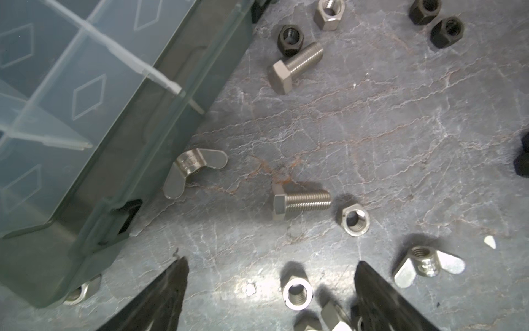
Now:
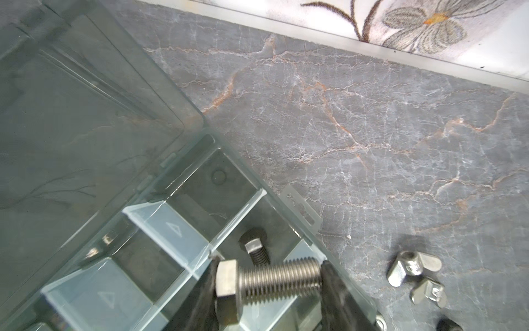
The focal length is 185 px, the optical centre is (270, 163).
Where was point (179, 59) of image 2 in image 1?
out of view
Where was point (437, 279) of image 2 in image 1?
out of view
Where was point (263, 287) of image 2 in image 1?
moved
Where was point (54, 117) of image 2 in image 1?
out of view
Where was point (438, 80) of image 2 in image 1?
out of view
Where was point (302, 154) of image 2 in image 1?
out of view
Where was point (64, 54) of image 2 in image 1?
out of view
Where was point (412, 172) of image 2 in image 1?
out of view
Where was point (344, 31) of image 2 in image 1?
out of view
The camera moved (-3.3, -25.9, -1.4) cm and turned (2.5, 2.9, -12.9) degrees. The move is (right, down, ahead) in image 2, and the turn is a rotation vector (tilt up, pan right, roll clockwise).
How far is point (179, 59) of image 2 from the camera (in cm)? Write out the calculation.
Same point in image 1: out of view, so can't triangulate
Depth by eye ~ 19.7 cm
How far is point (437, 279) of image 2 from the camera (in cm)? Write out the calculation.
Same point in image 1: out of view, so can't triangulate
Depth by eye ~ 20.6 cm
